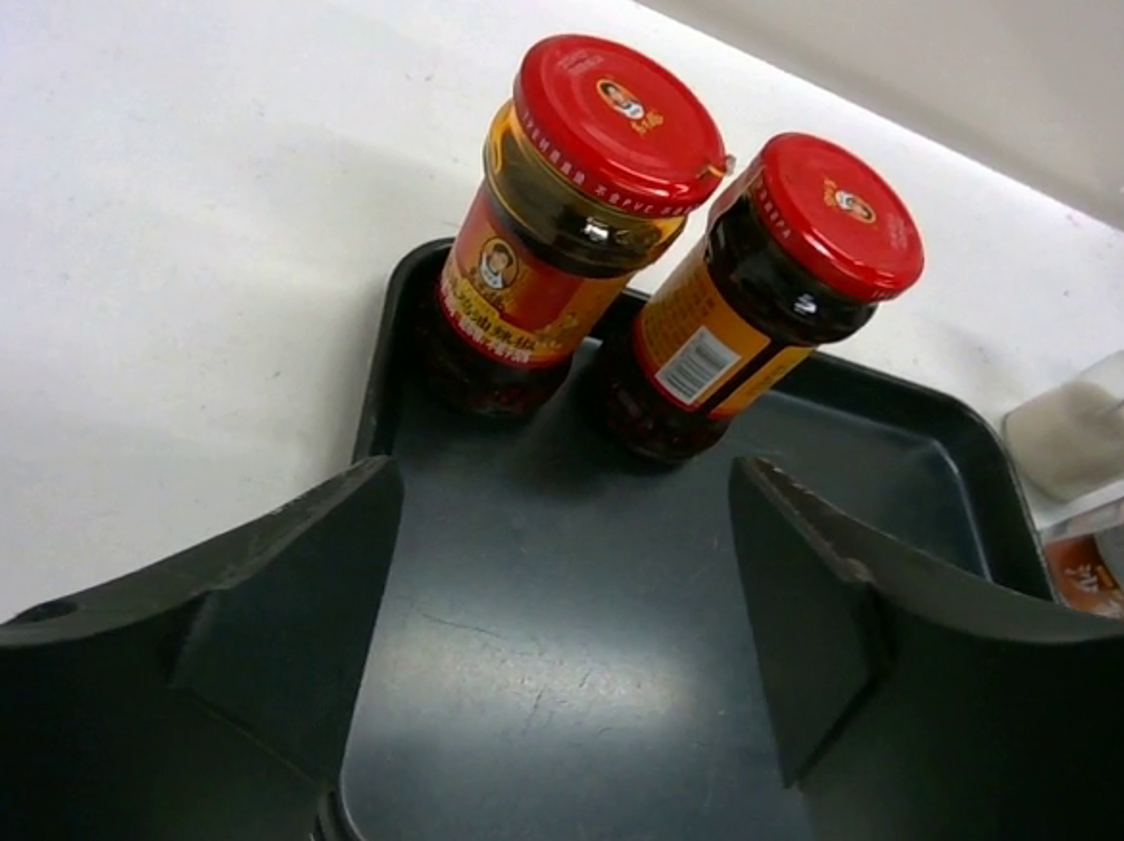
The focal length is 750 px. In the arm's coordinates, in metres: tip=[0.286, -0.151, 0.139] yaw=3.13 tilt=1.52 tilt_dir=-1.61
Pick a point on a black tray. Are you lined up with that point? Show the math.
Black tray: at (563, 692)
Going straight down, the gripper lands at: (393, 649)
Gap right in the picture: about 0.061 m
Gap up in the picture: about -0.006 m
Picture right, in the arm's axes = (cos(yaw), sin(yaw)) = (cos(3.13), sin(3.13)) = (-1.000, 0.012)
Picture up, in the arm's axes = (-sin(yaw), cos(yaw)) = (-0.012, -1.000)
Move = gap right * picture right + gap up * picture up = 0.061 * (-1.000, 0.012) + (-0.006) * (-0.012, -1.000) = (-0.061, 0.007) m
Goal = tip + move = (0.286, -0.151) + (-0.061, 0.007) = (0.225, -0.144) m
Distance to move = sqrt((-0.061)^2 + 0.007^2) = 0.061 m
Lined up (within 0.02 m)? 0.061 >= 0.02, so no
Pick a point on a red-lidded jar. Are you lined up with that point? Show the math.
Red-lidded jar: at (811, 240)
Going straight down, the gripper lands at: (393, 649)
Gap right in the picture: about 0.075 m
Gap up in the picture: about 0.092 m
Picture right, in the arm's axes = (cos(yaw), sin(yaw)) = (cos(3.13), sin(3.13)) = (-1.000, 0.012)
Picture up, in the arm's axes = (-sin(yaw), cos(yaw)) = (-0.012, -1.000)
Move = gap right * picture right + gap up * picture up = 0.075 * (-1.000, 0.012) + 0.092 * (-0.012, -1.000) = (-0.076, -0.091) m
Goal = tip + move = (0.286, -0.151) + (-0.076, -0.091) = (0.210, -0.242) m
Distance to move = sqrt((-0.076)^2 + (-0.091)^2) = 0.119 m
Lined up (within 0.02 m)? 0.119 >= 0.02, so no
